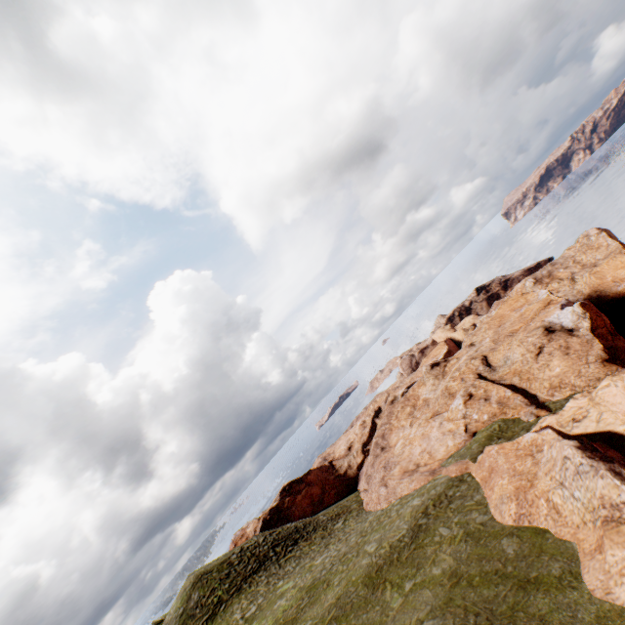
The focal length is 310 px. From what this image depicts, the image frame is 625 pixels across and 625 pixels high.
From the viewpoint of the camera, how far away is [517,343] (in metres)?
36.2

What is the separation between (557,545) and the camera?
43.8 feet

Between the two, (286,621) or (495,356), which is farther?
(495,356)

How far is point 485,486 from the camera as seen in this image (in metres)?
21.0

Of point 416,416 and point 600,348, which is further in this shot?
point 416,416

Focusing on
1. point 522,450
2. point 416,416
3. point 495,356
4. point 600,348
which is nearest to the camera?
point 522,450

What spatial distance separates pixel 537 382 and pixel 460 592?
24531mm

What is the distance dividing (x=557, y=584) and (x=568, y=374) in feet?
73.3

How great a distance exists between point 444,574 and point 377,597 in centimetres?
442

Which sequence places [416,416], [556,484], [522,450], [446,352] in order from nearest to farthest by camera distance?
[556,484] < [522,450] < [416,416] < [446,352]

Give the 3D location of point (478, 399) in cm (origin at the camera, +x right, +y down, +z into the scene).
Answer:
(1846, 975, 3484)

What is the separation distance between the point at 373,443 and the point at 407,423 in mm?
7085

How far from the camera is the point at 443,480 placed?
2608 centimetres

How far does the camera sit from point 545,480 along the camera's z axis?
1603 centimetres

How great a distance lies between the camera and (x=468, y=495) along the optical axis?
21656 millimetres

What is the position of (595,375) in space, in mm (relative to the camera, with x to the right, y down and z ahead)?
(24017, 5351, 26547)

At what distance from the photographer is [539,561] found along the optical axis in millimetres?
13102

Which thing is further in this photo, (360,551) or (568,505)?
(360,551)

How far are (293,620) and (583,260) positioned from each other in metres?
67.3

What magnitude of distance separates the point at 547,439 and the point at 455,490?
858 centimetres

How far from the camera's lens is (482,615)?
1199 centimetres

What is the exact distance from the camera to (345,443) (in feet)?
251

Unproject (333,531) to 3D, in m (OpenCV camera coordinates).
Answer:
(2.38, 24.84, 35.41)
